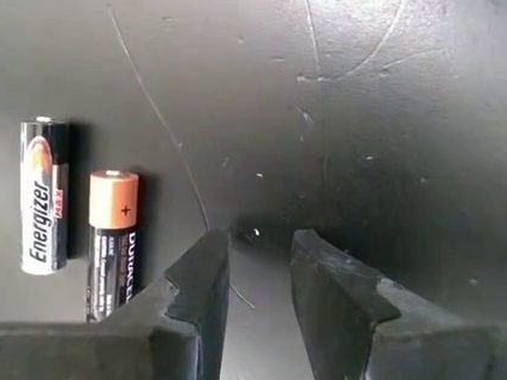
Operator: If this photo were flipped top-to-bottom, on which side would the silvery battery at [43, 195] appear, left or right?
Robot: Left.
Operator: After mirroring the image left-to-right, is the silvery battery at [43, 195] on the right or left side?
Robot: Right.
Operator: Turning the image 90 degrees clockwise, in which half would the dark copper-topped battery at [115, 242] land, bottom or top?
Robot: Top.
